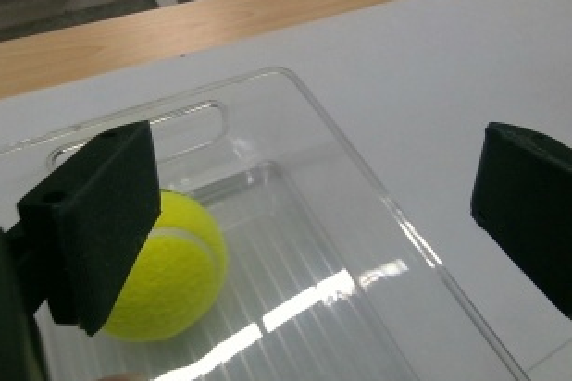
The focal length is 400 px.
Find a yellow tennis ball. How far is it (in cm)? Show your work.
Location: (165, 278)
Edge pixels: (149, 341), (203, 209)
Apparent size = √((203 - 149)² + (341 - 209)²) = 143 px
Actual size ≈ 5.7 cm
Distance from the camera = focal length · actual size / apparent size = 400 · 5.7 / 143 = 15.9 cm
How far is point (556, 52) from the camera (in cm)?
35.7
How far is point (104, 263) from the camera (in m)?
0.08
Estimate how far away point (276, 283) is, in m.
0.21
